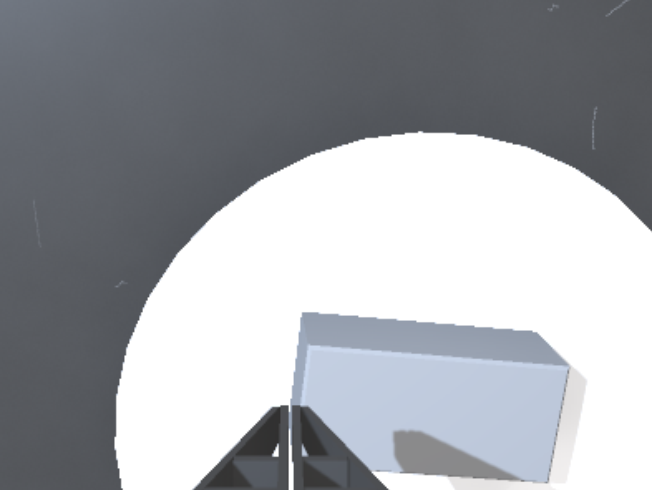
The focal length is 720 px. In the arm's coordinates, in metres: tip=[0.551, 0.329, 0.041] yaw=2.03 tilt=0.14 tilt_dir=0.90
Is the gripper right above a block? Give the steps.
Block: pixel (433, 394)
Where the gripper would land: (276, 296)
Offset right in the picture ≈ 0.043 m
Offset up in the picture ≈ -0.020 m
Picture right, in the arm's axes = (cos(yaw), sin(yaw)) = (cos(2.03), sin(2.03)) = (-0.443, 0.896)
Picture up, in the arm's axes = (-sin(yaw), cos(yaw)) = (-0.896, -0.443)
Move = offset right * picture right + offset up * picture up = 0.043 * (-0.443, 0.896) + (-0.020) * (-0.896, -0.443) = (-0.001, 0.047) m
New position = tip + move = (0.551, 0.329) + (-0.001, 0.047) = (0.550, 0.376) m
Length of the move = sqrt((-0.001)^2 + 0.047^2) = 0.047 m
Lined up (within 0.02 m)? 0.047 >= 0.02, so no
